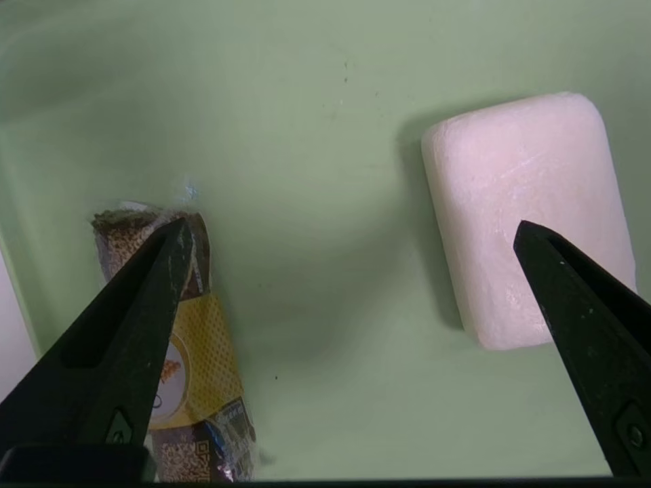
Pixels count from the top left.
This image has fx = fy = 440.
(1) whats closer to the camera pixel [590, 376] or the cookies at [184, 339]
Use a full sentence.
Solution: Of pixel [590, 376] and the cookies at [184, 339], the one in front from the camera's view is pixel [590, 376].
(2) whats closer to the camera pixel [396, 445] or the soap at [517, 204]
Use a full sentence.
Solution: Of pixel [396, 445] and the soap at [517, 204], the one in front from the camera's view is the soap at [517, 204].
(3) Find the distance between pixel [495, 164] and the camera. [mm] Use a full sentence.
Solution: Pixel [495, 164] sits 153mm from the camera.
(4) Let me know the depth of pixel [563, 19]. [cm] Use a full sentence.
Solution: Seen from the camera, pixel [563, 19] lies at a depth of 17.9cm.
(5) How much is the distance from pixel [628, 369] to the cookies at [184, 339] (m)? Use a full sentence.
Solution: The distance from pixel [628, 369] to the cookies at [184, 339] is 0.128m.
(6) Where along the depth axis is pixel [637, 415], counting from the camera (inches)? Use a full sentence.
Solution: The depth of pixel [637, 415] is 3.0in.
